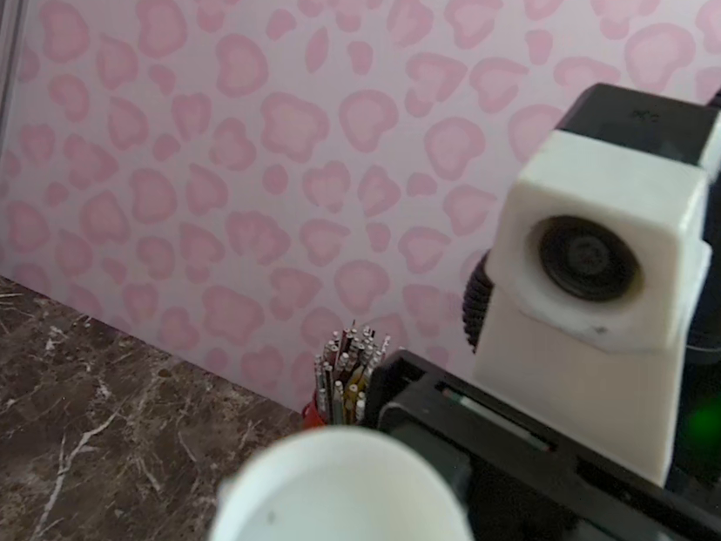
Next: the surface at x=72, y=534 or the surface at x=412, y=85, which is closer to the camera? The surface at x=72, y=534, by the look of it.
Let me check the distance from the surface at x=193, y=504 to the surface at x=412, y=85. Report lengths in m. Straight line: 0.481 m.
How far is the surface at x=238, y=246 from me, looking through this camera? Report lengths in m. It's 0.776 m away.
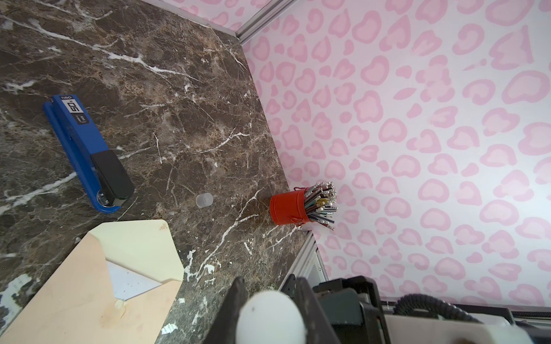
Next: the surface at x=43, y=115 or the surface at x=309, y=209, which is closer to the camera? The surface at x=43, y=115, by the look of it.
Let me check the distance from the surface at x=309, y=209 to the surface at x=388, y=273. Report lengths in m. Straight line: 0.431 m.
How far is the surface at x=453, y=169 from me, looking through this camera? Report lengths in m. It's 0.570 m away.
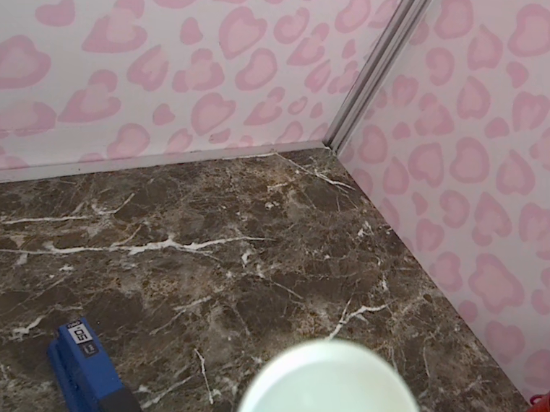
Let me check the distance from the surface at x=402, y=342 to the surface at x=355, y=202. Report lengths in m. Straight line: 0.242 m.
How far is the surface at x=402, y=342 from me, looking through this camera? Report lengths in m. It's 0.656 m away.
